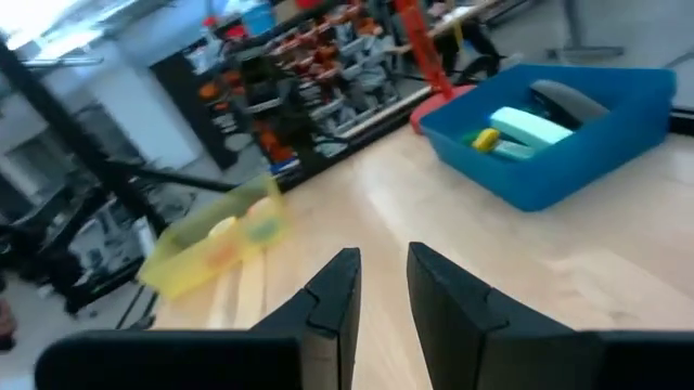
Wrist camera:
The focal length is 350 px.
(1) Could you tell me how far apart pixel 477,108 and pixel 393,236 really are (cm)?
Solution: The distance is about 26.9 cm.
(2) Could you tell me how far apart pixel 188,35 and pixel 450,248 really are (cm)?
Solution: The distance is about 482.9 cm.
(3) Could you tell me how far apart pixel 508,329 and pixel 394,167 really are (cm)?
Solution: The distance is about 57.1 cm.
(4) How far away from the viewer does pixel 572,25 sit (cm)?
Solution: Pixel 572,25 sits about 298.9 cm away.
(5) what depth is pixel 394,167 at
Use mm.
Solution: 620 mm.
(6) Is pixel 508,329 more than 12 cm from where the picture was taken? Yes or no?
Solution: no
